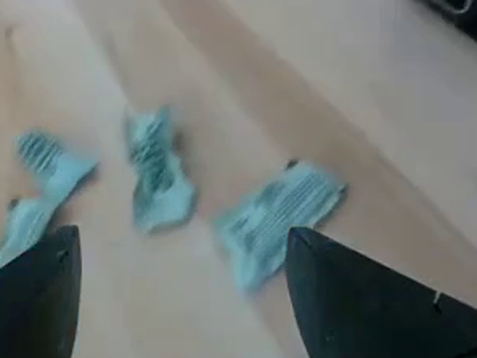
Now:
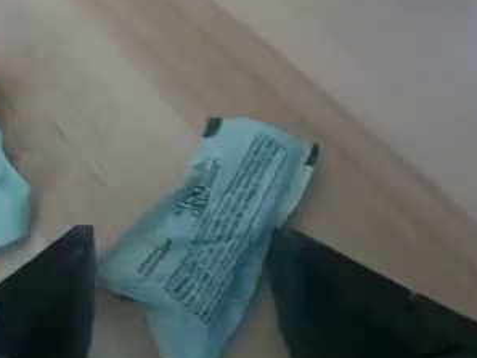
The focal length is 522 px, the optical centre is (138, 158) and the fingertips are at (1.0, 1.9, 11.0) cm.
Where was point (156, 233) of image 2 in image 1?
[244, 214]
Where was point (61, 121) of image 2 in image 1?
[212, 156]
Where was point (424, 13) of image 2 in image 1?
[451, 93]
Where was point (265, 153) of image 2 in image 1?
[313, 183]
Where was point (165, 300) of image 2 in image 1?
[239, 249]
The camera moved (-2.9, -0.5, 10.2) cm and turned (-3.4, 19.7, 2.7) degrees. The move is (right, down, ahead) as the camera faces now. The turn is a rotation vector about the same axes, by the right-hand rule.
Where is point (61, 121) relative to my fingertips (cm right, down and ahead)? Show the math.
In image 1: (212, 156)
Lens distortion: small
Corrected for the turn = (212, 156) rotated by (3.4, -19.7, -2.7) degrees = (30, 125)
Shift in x = 30 - 61 = -31 px
Pixels from centre = 30 - 138 = -108 px
Depth = (focal length × move right - pixels from centre × move ahead) / shift = (522 × (-2.9) - (-108) × 10.2) / (-31) = (-1513.8 - (-1101.6)) / (-31) = -412.2 / (-31) = 13.3 cm
Right of the camera = (x - centre x) × depth / focal length = (61 - 138) × 13.3 / 522 = -2.0 cm
Down from the camera = (y - centre y) × depth / focal length = (121 - 158) × 13.3 / 522 = -0.9 cm
From the fingertips = (right, down, depth) - fingertips = (-2.0, -0.9, 13.3) - (1.0, 1.9, 11.0) = (-3.0, -2.8, 2.3) cm
Would the fingertips close on that exact spot? no
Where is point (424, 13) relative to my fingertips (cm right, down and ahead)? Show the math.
In image 1: (451, 93)
Lens distortion: small
Corrected for the turn = (451, 93) rotated by (3.4, -19.7, -2.7) degrees = (240, 62)
Shift in x = 240 - 424 = -184 px
Pixels from centre = 240 - 138 = 102 px
Depth = (focal length × move right - pixels from centre × move ahead) / shift = (522 × (-2.9) - 102 × 10.2) / (-184) = (-1513.8 - 1040.4) / (-184) = -2554.2 / (-184) = 13.9 cm
Right of the camera = (x - centre x) × depth / focal length = (424 - 138) × 13.9 / 522 = 7.6 cm
Down from the camera = (y - centre y) × depth / focal length = (13 - 158) × 13.9 / 522 = -3.9 cm
From the fingertips = (right, down, depth) - fingertips = (7.6, -3.9, 13.9) - (1.0, 1.9, 11.0) = (6.6, -5.8, 2.9) cm
Would the fingertips close on that exact spot? no
